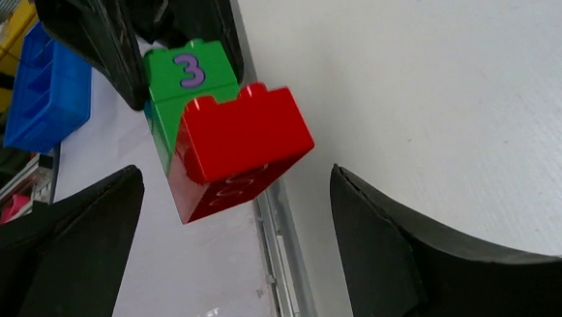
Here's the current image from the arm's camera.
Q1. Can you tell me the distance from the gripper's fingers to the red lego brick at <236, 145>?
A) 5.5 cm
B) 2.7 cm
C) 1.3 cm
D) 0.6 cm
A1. A

